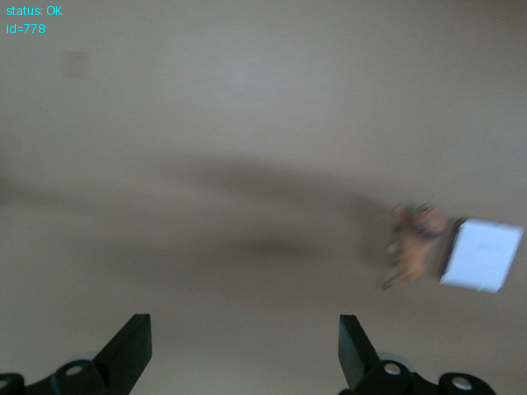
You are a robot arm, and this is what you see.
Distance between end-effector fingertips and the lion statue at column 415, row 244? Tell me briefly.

Around 29.2 centimeters, I'd say.

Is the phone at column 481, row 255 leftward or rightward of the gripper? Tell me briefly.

Hmm, right.

